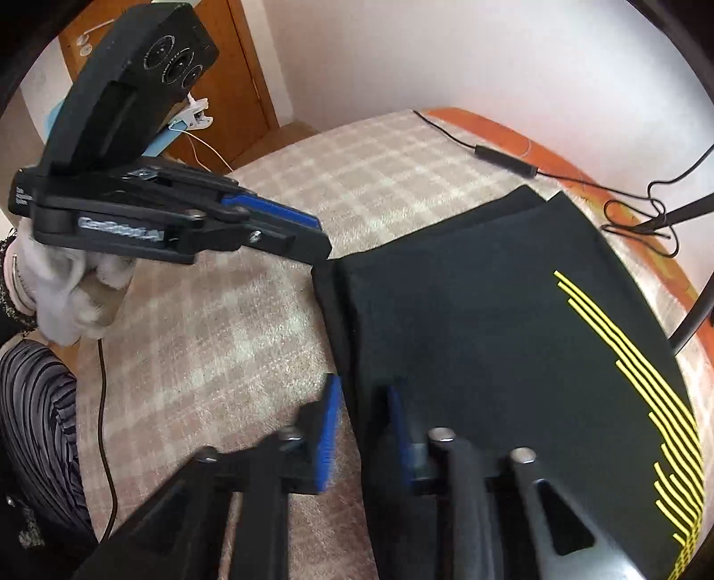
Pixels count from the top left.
**Question:** Figure out whether pixel (521,309) or pixel (575,206) is nearer the camera.
**Answer:** Pixel (521,309), it seems.

**Question:** Estimate the camera's range to pixel (460,391). No need to be exact.
**Answer:** Estimated at 0.12 m.

**Question:** Please tell me the depth of pixel (171,236) as seen from the camera. No need to be exact.
**Answer:** I'd say 0.07 m.

**Question:** If I drew a straight line from pixel (283,171) to pixel (521,309), how long would it be? No need to be exact.
**Answer:** Best guess: 0.27 m.

**Question:** Depth of pixel (283,171) from the viewer? No need to be exact.
**Answer:** About 0.27 m.

**Question:** does the camera sit more than 0.06 m from pixel (417,502)
**Answer:** Yes.

**Question:** How far does pixel (437,446) lie from the point of view of this shot? No need to be exact.
**Answer:** I'd say 0.07 m.

**Question:** distance from pixel (575,206) to pixel (417,502)? No need to be exact.
**Answer:** Approximately 0.25 m.

